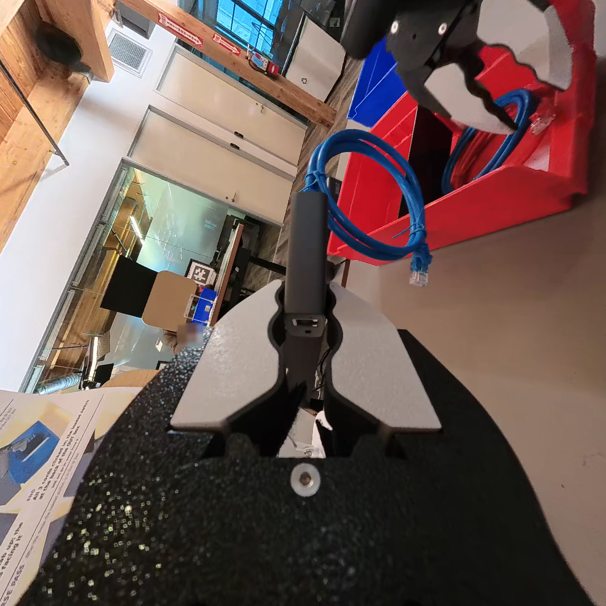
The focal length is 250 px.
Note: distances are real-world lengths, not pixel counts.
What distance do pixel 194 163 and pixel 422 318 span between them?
460.0 cm

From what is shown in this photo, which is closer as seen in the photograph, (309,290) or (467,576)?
(467,576)

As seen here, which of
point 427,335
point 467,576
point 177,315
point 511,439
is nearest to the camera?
point 467,576

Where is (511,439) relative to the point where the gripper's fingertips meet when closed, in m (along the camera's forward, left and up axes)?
(0.081, -0.184, -0.130)

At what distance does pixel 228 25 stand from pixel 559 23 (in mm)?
6337

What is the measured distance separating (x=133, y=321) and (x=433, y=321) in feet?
13.11

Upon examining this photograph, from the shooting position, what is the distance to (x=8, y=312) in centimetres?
280.6

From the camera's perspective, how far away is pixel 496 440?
6.0 centimetres

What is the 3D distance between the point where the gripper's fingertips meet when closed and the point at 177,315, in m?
1.62

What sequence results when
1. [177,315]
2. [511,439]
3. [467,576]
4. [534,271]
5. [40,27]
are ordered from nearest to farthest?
[467,576]
[511,439]
[534,271]
[177,315]
[40,27]

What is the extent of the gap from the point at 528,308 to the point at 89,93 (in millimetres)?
5206

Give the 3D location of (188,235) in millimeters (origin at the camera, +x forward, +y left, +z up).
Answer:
(3822, 1720, 1008)

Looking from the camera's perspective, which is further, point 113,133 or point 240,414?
point 113,133

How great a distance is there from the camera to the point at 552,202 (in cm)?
22.6

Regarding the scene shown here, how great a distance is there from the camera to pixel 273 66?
3.01 metres

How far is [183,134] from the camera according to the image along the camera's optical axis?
3.92 meters

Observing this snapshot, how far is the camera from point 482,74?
0.31 meters

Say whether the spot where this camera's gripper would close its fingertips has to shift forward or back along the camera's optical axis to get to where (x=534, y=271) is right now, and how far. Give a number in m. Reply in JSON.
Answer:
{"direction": "forward", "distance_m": 0.102}

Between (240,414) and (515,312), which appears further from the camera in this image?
(515,312)

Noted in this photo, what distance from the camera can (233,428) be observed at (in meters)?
0.06

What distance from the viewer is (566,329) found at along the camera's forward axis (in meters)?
0.21

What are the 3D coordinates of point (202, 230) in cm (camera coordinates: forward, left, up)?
(392.3, 154.6, 111.3)

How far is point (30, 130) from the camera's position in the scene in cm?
301.3

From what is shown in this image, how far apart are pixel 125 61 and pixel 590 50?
5437 millimetres

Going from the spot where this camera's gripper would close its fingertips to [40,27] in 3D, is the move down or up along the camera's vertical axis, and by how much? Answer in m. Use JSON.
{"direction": "up", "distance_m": 3.084}

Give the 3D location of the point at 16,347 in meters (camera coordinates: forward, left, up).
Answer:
(2.802, 3.160, -0.496)

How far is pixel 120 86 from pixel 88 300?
118.75 inches
